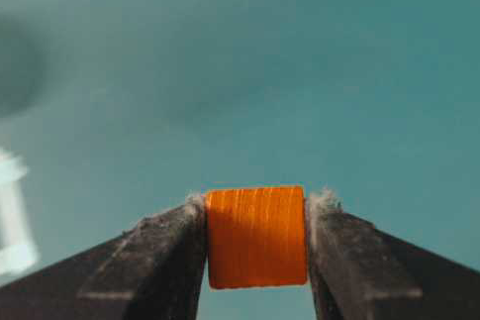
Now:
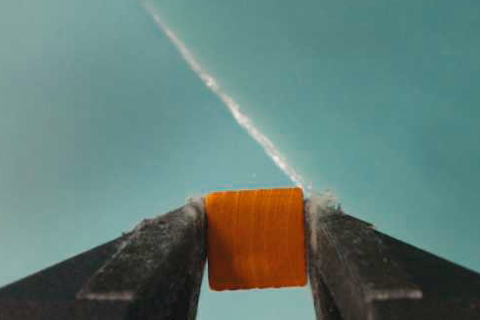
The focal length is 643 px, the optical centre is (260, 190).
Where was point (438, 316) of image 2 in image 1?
on the gripper
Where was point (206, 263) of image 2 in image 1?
on the gripper
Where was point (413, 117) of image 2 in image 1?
out of view
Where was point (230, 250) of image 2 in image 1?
moved
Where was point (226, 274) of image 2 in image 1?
moved
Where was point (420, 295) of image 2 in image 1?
on the gripper
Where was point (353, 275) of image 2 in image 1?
on the gripper
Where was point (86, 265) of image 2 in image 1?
on the gripper
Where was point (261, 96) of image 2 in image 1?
out of view
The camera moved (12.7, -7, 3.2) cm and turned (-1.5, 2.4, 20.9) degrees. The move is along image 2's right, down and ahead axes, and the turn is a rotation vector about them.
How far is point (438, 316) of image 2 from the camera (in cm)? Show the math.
In image 1: it moves with the camera, so can't triangulate
Depth: about 8.4 cm
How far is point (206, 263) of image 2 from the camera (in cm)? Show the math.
In image 1: it moves with the camera, so can't triangulate
Depth: about 14.5 cm
